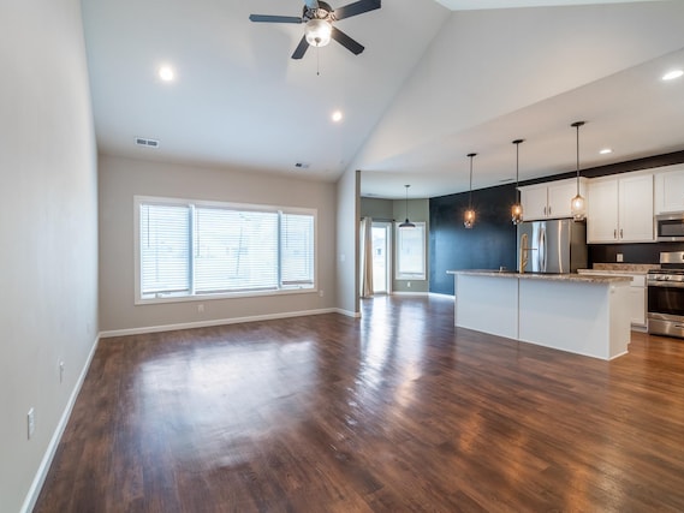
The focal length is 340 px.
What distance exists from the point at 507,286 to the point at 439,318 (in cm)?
178

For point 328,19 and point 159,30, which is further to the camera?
point 159,30

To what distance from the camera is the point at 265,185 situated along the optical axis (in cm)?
653

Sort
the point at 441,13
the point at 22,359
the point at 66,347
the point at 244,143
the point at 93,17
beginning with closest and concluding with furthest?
the point at 22,359, the point at 66,347, the point at 93,17, the point at 441,13, the point at 244,143

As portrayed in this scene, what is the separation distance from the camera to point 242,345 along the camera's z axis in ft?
15.4

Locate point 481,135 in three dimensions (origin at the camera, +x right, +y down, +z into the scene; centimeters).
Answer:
(182, -159, 439)

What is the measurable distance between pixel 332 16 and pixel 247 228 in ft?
13.7

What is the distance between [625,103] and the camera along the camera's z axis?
347 cm

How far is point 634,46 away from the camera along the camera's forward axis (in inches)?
108

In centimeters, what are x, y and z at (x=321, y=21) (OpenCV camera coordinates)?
(-17, -196, 282)

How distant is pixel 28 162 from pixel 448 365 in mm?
3884

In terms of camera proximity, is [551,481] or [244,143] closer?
[551,481]

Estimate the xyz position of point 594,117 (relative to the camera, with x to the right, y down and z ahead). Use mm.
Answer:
(2853, -1576, 3791)

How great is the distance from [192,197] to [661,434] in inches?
250

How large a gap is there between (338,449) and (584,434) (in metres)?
1.74

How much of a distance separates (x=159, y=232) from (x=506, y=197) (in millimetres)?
7234

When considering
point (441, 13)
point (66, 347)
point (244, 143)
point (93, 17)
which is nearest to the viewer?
point (66, 347)

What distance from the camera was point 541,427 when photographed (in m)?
2.46

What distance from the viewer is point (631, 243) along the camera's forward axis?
18.8 ft

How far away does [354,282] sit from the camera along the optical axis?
262 inches

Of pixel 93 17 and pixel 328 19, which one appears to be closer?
pixel 328 19

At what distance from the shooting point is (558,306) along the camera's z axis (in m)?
4.37

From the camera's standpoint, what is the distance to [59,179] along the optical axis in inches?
97.6
